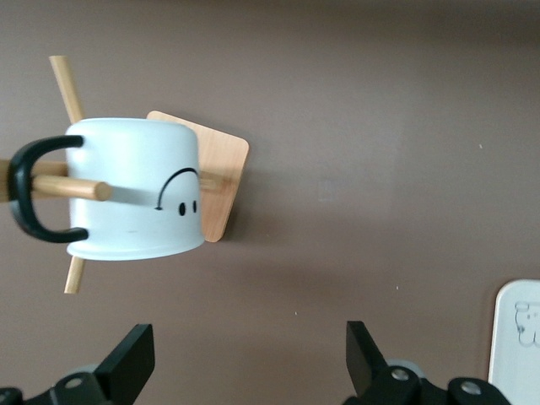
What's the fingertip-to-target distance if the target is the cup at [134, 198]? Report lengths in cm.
11
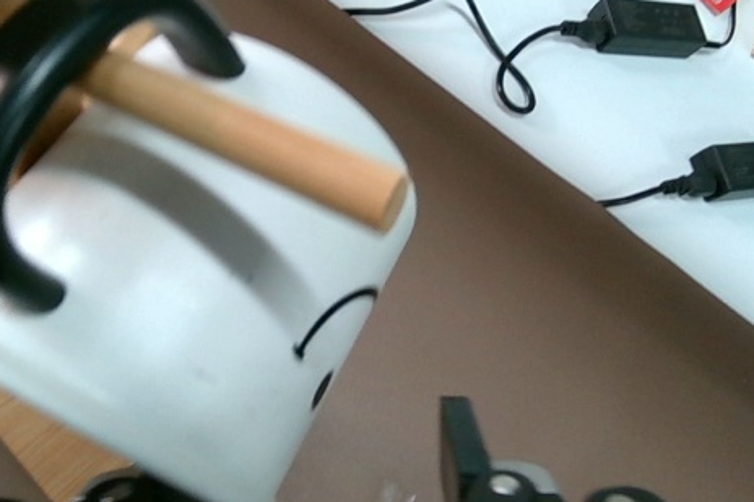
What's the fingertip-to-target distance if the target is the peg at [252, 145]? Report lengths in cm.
10
